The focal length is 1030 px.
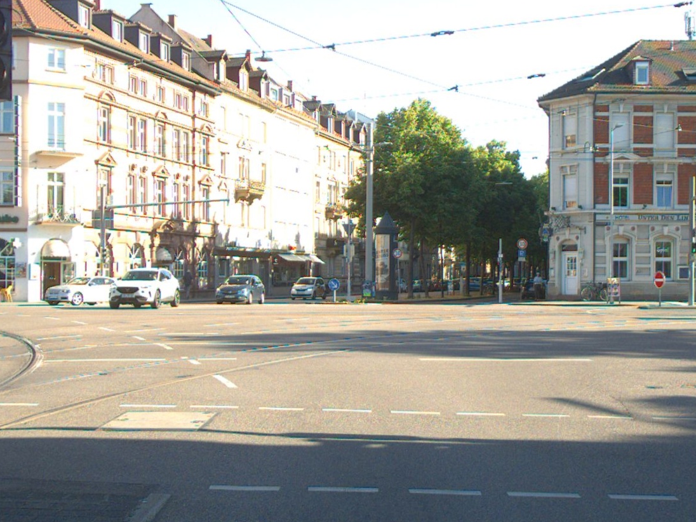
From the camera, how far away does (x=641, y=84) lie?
57786 millimetres

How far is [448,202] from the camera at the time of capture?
68.7m

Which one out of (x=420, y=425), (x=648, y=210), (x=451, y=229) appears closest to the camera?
(x=420, y=425)

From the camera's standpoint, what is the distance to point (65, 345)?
19.1m

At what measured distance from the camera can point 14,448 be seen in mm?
8183

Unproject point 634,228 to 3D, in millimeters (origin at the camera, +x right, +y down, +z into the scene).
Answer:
(16153, -1771, 57441)

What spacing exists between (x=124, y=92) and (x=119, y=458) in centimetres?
5841

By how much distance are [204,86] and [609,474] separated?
68308 mm

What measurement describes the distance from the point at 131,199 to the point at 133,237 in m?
2.27

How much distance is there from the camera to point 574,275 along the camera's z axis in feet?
192

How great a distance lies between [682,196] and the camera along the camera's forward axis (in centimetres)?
5745

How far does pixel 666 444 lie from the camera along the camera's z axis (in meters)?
9.02

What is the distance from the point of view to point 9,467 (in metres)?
7.41

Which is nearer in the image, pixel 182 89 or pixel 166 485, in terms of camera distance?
pixel 166 485

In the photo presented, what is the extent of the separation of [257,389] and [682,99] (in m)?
50.5

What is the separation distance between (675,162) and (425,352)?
43699 millimetres

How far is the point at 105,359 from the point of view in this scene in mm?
16287

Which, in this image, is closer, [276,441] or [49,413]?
[276,441]

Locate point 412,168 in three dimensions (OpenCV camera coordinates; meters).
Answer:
(4.27, -5.85, 68.03)

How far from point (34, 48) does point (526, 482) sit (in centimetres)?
5526

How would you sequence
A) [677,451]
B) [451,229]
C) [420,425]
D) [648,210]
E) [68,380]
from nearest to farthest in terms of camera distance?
[677,451] < [420,425] < [68,380] < [648,210] < [451,229]

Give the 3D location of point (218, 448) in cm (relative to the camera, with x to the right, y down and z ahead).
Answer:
(-106, 146, 840)

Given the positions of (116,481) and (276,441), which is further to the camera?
(276,441)
